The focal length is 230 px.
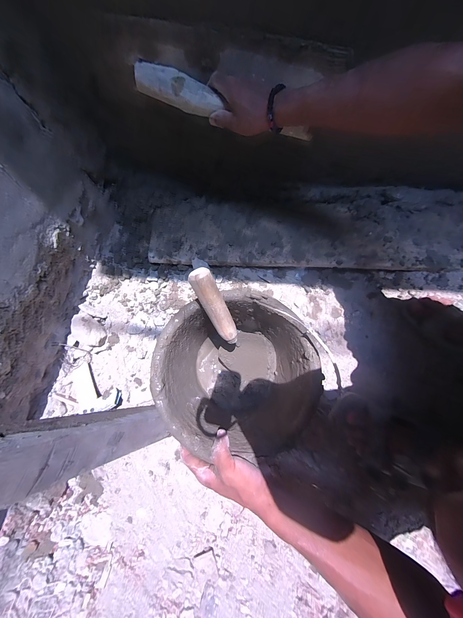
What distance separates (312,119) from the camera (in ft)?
1.116

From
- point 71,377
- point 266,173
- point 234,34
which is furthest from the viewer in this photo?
point 266,173

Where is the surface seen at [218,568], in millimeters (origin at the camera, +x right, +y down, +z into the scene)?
(-24, 489, 430)

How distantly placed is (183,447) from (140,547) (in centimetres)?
29.7

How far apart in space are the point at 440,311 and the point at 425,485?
33.4cm

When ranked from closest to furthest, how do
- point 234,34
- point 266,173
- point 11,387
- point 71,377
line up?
1. point 234,34
2. point 11,387
3. point 71,377
4. point 266,173

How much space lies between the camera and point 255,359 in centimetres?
44.7

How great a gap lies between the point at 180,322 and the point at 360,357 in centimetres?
39.9

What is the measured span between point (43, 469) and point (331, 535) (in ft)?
1.075

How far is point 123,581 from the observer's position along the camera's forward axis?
16.52 inches

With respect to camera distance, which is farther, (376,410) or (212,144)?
(212,144)

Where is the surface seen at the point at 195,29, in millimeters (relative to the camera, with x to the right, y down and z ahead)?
(-53, -417, 339)

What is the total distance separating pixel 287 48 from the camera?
34.8 cm

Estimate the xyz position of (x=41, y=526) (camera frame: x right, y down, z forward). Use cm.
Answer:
(-37.1, 42.4, 44.3)

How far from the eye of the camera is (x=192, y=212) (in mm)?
584

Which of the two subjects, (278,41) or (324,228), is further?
(324,228)

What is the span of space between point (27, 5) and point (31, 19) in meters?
0.011

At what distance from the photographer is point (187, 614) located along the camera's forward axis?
0.407 m

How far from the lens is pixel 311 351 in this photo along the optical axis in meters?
0.347

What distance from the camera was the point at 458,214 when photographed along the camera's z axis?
0.564 meters

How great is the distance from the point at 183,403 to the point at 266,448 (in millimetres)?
146

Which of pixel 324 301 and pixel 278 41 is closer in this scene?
pixel 278 41

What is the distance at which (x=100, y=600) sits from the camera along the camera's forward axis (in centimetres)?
41.1
